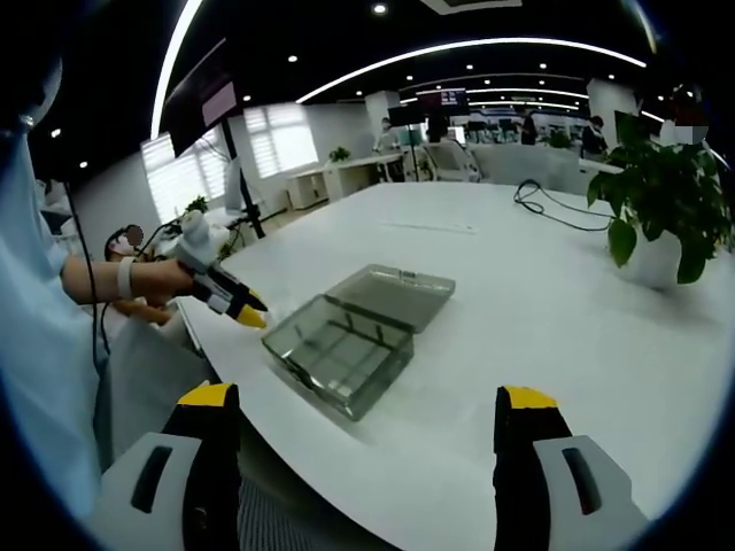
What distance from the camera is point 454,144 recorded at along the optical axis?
1685 mm

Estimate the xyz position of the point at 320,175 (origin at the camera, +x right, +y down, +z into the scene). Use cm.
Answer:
(-95.9, -214.8, 453.4)

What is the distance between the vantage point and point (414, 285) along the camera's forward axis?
0.367 metres

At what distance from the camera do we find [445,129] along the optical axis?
5.726 feet

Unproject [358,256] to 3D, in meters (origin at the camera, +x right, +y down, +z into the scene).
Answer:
(-0.022, -0.056, 0.550)

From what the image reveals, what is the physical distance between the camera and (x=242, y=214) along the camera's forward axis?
0.877 m

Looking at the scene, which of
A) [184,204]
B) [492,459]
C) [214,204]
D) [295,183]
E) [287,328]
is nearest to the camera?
[492,459]

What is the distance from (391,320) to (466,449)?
0.167m

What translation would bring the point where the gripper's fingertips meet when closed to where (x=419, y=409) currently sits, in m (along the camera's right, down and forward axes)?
(0.048, 0.069, 0.095)

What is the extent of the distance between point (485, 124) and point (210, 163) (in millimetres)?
6069

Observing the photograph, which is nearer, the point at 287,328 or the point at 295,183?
the point at 287,328

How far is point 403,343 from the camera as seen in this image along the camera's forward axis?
9.66 inches

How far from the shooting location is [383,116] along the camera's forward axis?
4827mm

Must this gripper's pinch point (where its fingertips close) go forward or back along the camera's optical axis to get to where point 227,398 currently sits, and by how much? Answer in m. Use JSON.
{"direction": "back", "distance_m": 0.045}

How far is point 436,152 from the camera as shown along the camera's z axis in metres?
1.895

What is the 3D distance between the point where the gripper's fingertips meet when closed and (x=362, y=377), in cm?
15.3

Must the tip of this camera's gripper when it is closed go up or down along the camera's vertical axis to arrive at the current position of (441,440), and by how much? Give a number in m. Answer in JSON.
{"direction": "down", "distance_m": 0.087}

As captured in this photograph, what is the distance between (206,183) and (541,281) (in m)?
5.081

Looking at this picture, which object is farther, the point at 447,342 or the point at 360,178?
the point at 360,178

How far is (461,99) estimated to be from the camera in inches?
77.53

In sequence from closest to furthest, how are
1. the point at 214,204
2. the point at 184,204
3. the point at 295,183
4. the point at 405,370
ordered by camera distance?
the point at 405,370
the point at 184,204
the point at 214,204
the point at 295,183

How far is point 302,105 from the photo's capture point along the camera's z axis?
4487mm

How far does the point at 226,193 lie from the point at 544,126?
6109 mm

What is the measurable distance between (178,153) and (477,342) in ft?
4.655

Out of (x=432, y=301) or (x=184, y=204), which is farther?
(x=184, y=204)

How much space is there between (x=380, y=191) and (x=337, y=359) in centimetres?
103.2

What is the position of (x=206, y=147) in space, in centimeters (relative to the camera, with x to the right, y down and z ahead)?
(-314.8, -259.6, 341.3)
